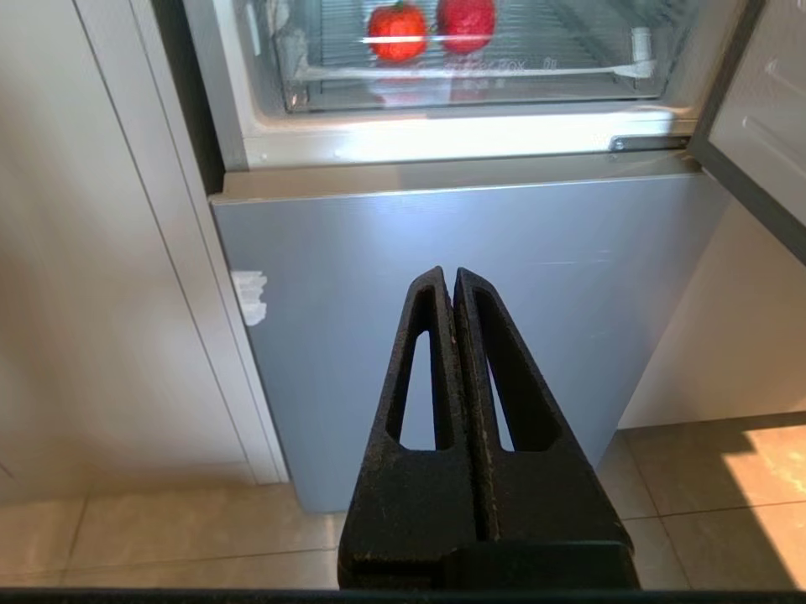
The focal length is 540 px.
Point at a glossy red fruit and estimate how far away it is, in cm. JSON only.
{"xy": [460, 30], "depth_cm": 66.5}
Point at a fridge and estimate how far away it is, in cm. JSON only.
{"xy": [524, 141], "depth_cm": 65.0}
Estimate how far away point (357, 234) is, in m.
0.637
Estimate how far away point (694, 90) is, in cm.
62.2
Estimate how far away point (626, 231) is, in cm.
68.4
